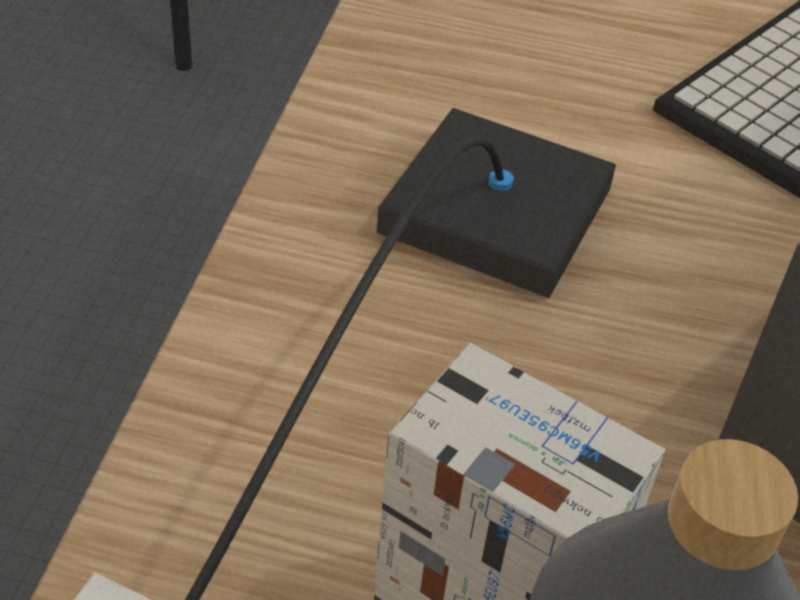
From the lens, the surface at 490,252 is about seventy-nine centimetres away.
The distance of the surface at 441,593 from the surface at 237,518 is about eleven centimetres.
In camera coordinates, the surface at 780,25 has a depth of ninety-nine centimetres.
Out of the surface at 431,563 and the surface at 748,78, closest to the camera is the surface at 431,563.
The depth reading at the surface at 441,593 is fifty-eight centimetres.
